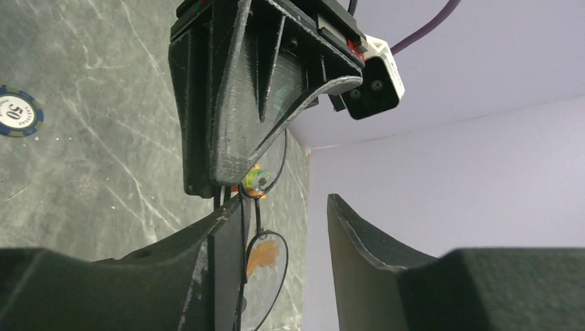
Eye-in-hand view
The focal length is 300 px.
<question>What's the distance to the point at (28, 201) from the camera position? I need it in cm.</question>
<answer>Roughly 23.8 centimetres.</answer>
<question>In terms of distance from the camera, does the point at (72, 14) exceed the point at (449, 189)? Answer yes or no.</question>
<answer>no</answer>
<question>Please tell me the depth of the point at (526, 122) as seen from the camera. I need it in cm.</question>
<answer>Estimated at 69.0 centimetres.</answer>
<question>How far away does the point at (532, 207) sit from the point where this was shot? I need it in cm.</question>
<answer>It's 59.2 centimetres away.</answer>
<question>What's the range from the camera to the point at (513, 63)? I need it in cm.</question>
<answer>The point at (513, 63) sits about 60.8 centimetres away.</answer>
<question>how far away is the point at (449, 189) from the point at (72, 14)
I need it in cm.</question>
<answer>I'd say 72.2 centimetres.</answer>
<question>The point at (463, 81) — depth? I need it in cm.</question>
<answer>Around 65.7 centimetres.</answer>
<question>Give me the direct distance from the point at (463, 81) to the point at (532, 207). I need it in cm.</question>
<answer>~29.5 centimetres</answer>
